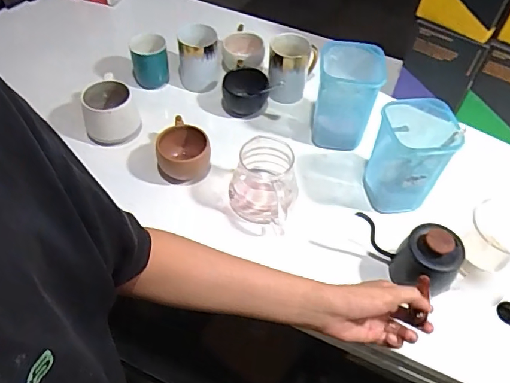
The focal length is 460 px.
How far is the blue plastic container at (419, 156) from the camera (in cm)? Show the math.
Edge pixels: (411, 98), (411, 211)
Physical size ≈ 16.7 cm
Size in pixels = 211 − 98 = 113 px
Distance from the camera = focal length × physical size ÷ size in pixels = 460 × 16.7 ÷ 113 = 68.0 cm
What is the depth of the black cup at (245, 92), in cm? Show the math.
Edge pixels: (244, 67), (244, 117)
Physical size ≈ 8.9 cm
Size in pixels = 117 − 67 = 50 px
Distance from the camera = focal length × physical size ÷ size in pixels = 460 × 8.9 ÷ 50 = 81.9 cm
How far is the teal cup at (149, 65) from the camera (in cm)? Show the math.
Edge pixels: (146, 33), (153, 89)
Physical size ≈ 10.5 cm
Size in pixels = √((153 − 146)² + (89 − 33)²) = 56 px
Distance from the camera = focal length × physical size ÷ size in pixels = 460 × 10.5 ÷ 56 = 86.2 cm
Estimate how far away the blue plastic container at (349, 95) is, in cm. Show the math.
Edge pixels: (356, 42), (343, 150)
Physical size ≈ 18.0 cm
Size in pixels = √((356 − 343)² + (150 − 42)²) = 109 px
Distance from the camera = focal length × physical size ÷ size in pixels = 460 × 18.0 ÷ 109 = 76.0 cm
